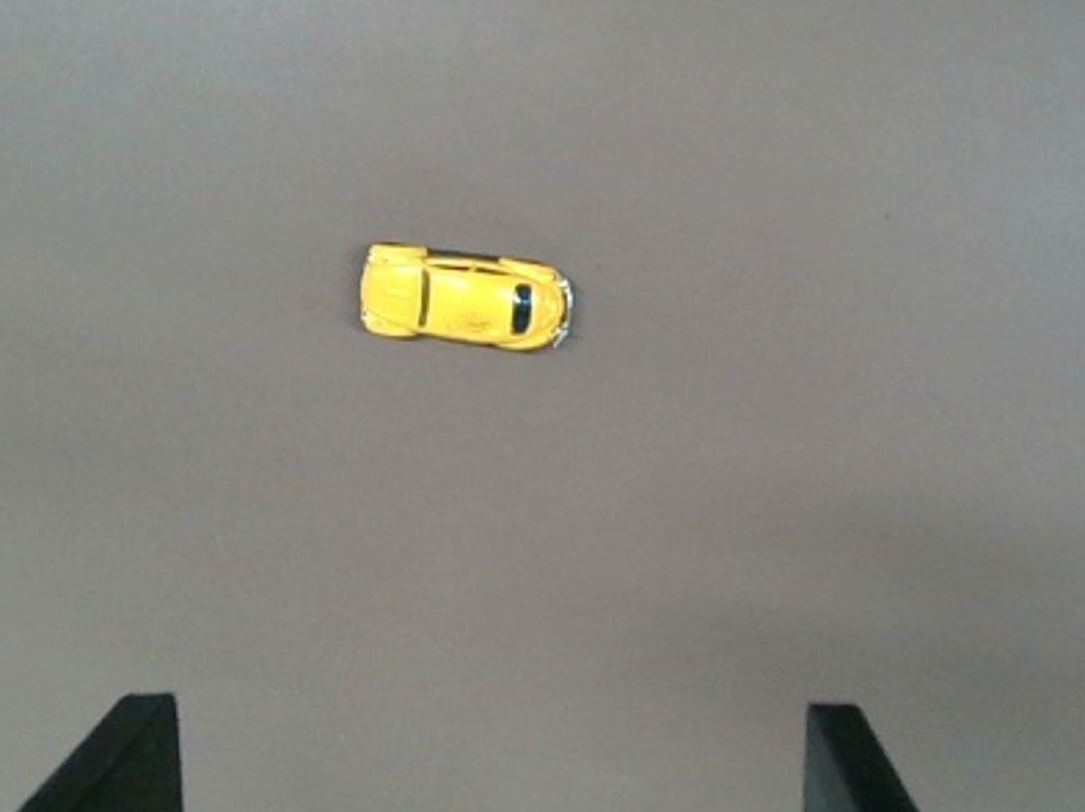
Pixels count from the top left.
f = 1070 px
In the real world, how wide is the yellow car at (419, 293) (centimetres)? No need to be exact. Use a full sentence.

Side to side, the width of the yellow car at (419, 293) is about 4 cm.

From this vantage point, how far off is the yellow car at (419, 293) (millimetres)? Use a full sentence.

The range from the camera to the yellow car at (419, 293) is 543 mm.

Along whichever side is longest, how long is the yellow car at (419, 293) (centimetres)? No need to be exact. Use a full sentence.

Measured along its longest side, the yellow car at (419, 293) is about 11 cm.

